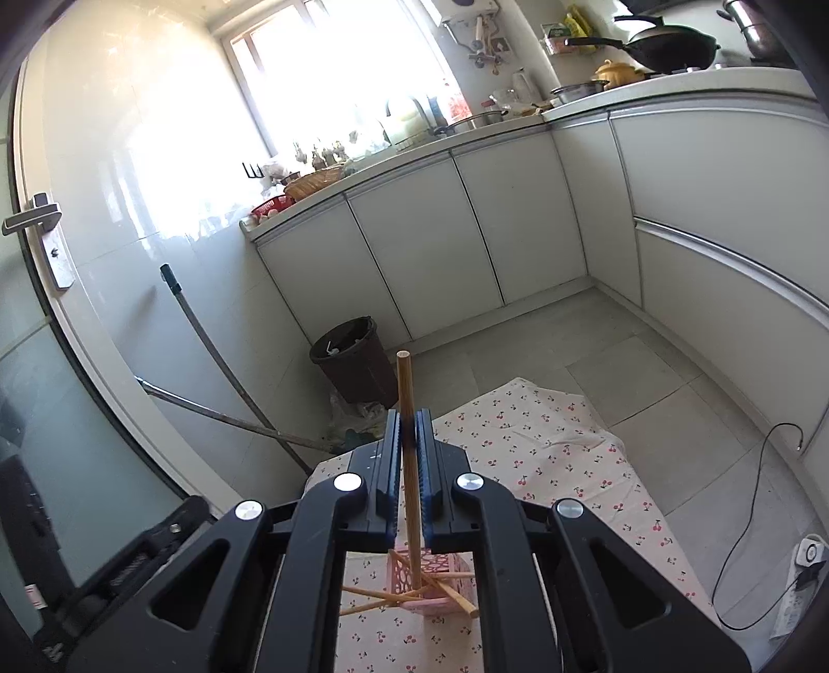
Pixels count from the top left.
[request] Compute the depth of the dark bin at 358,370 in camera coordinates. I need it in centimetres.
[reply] Approximately 103.6 centimetres
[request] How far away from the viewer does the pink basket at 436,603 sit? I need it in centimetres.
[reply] Approximately 24.0 centimetres
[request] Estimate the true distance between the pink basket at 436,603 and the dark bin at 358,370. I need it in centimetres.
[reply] Approximately 83.7 centimetres
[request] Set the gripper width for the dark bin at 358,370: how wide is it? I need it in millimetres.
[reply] Approximately 215 millimetres
